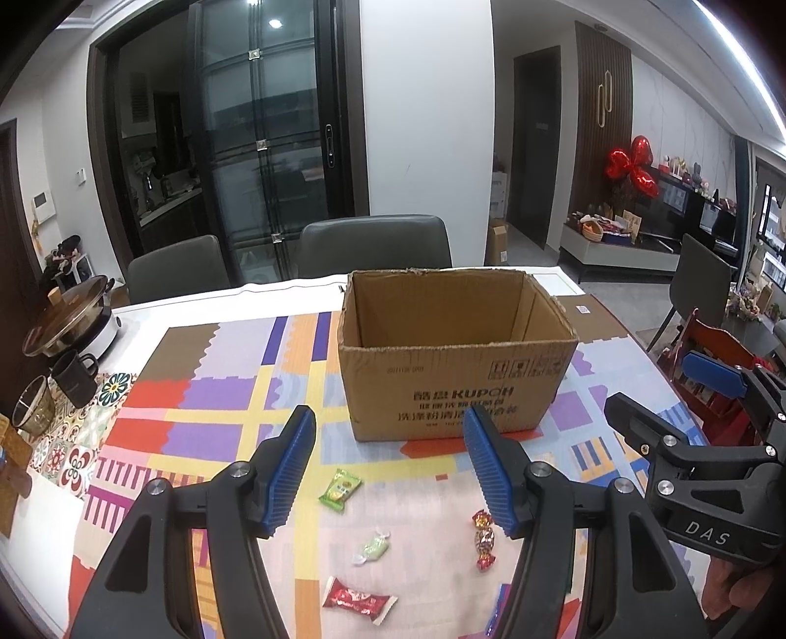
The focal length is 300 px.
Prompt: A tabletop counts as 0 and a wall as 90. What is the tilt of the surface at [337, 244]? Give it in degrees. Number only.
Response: 62

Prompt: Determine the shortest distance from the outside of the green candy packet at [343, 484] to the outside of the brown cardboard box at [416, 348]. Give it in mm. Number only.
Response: 41

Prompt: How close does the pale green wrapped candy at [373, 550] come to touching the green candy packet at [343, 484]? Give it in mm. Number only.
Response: 45

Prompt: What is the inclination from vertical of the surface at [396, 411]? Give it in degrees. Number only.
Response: 1

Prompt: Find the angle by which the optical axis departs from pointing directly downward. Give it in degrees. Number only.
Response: 55

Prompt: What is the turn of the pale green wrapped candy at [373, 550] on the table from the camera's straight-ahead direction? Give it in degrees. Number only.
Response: 39

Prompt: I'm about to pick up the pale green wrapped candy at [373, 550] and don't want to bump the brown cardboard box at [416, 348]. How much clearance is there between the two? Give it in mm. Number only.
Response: 111

